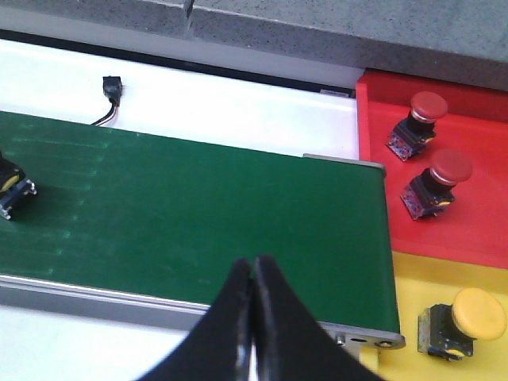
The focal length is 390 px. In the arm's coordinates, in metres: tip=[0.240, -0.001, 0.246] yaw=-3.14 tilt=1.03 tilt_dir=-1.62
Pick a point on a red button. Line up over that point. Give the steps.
Red button: pixel (427, 103)
Where the gripper would land: below the image
Offset right in the image ≈ 0.189 m
Offset up in the image ≈ 0.270 m
Image right, in the arm's axes = (cos(yaw), sin(yaw)) = (cos(-3.14), sin(-3.14)) = (-1.000, -0.002)
Image up, in the arm's axes = (-sin(yaw), cos(yaw)) = (0.002, -1.000)
Move = offset right × image right + offset up × image up = 0.189 × (-1.000, -0.002) + 0.270 × (0.002, -1.000) = (-0.188, -0.270) m
Target = tip + move = (0.240, -0.001) + (-0.188, -0.270) = (0.052, -0.271) m
Distance to move = √((-0.188)² + (-0.270)²) = 0.329 m
Already lined up (within 0.02 m)? 0.329 ≥ 0.02, so no
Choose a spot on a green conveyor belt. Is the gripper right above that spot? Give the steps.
Green conveyor belt: pixel (141, 213)
Where the gripper would land: below the image
Offset right in the image ≈ -0.082 m
Offset up in the image ≈ 0.129 m
Image right, in the arm's axes = (cos(yaw), sin(yaw)) = (cos(-3.14), sin(-3.14)) = (-1.000, -0.002)
Image up, in the arm's axes = (-sin(yaw), cos(yaw)) = (0.002, -1.000)
Move = offset right × image right + offset up × image up = -0.082 × (-1.000, -0.002) + 0.129 × (0.002, -1.000) = (0.082, -0.129) m
Target = tip + move = (0.240, -0.001) + (0.082, -0.129) = (0.322, -0.130) m
Distance to move = √(0.082² + (-0.129)²) = 0.153 m
Lined up (within 0.02 m)? 0.153 ≥ 0.02, so no
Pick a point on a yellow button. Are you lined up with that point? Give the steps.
Yellow button: pixel (479, 315)
Where the gripper would land: below the image
Offset right in the image ≈ 0.168 m
Offset up in the image ≈ 0.053 m
Image right, in the arm's axes = (cos(yaw), sin(yaw)) = (cos(-3.14), sin(-3.14)) = (-1.000, -0.002)
Image up, in the arm's axes = (-sin(yaw), cos(yaw)) = (0.002, -1.000)
Move = offset right × image right + offset up × image up = 0.168 × (-1.000, -0.002) + 0.053 × (0.002, -1.000) = (-0.168, -0.053) m
Target = tip + move = (0.240, -0.001) + (-0.168, -0.053) = (0.072, -0.054) m
Distance to move = √((-0.168)² + (-0.053)²) = 0.176 m
Lined up (within 0.02 m)? 0.176 ≥ 0.02, so no
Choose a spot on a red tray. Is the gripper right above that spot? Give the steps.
Red tray: pixel (470, 232)
Where the gripper would land: below the image
Offset right in the image ≈ 0.238 m
Offset up in the image ≈ 0.167 m
Image right, in the arm's axes = (cos(yaw), sin(yaw)) = (cos(-3.14), sin(-3.14)) = (-1.000, -0.002)
Image up, in the arm's axes = (-sin(yaw), cos(yaw)) = (0.002, -1.000)
Move = offset right × image right + offset up × image up = 0.238 × (-1.000, -0.002) + 0.167 × (0.002, -1.000) = (-0.238, -0.167) m
Target = tip + move = (0.240, -0.001) + (-0.238, -0.167) = (0.002, -0.168) m
Distance to move = √((-0.238)² + (-0.167)²) = 0.291 m
Lined up (within 0.02 m)? 0.291 ≥ 0.02, so no
